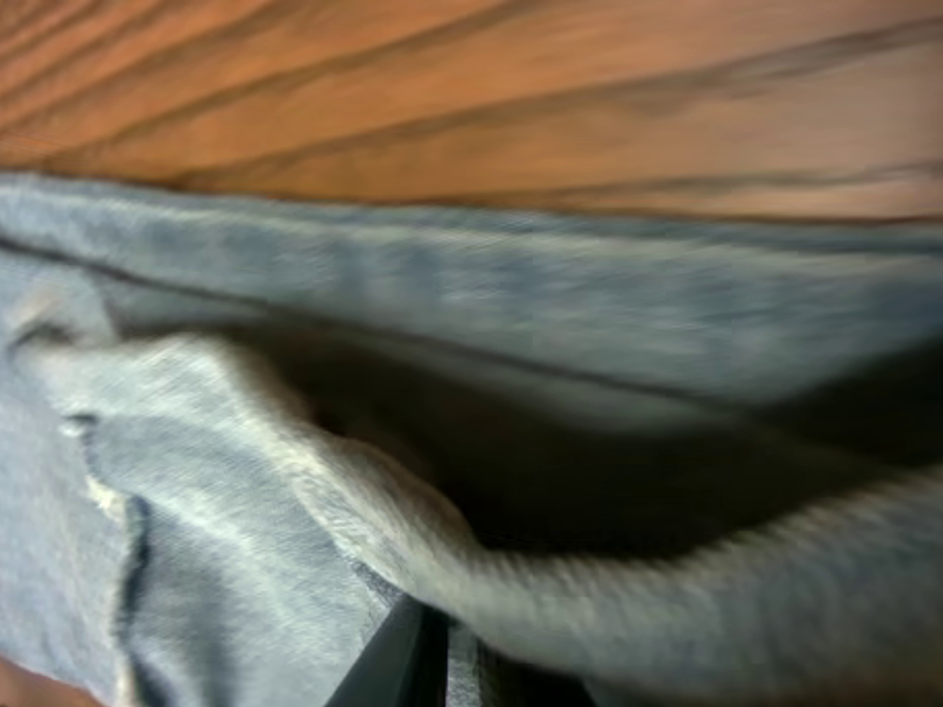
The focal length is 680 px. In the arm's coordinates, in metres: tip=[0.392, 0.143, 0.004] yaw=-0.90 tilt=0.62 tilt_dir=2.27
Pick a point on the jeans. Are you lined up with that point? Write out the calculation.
Jeans: at (488, 581)
Spot straight below the gripper: (500, 574)
Error right in the picture ≈ 0.005 m
Error up in the picture ≈ 0.009 m
Picture right, in the arm's axes = (cos(yaw), sin(yaw)) = (cos(-0.90), sin(-0.90)) = (0.622, -0.783)
Picture up, in the arm's axes = (-sin(yaw), cos(yaw)) = (0.783, 0.622)
Move = error right × picture right + error up × picture up = 0.005 × (0.622, -0.783) + 0.009 × (0.783, 0.622) = (0.010, 0.002) m
Goal = tip + move = (0.392, 0.143) + (0.010, 0.002) = (0.402, 0.145) m
Distance to move = √(0.010² + 0.002²) = 0.010 m
Lined up (within 0.02 m)? 0.010 < 0.02, so yes
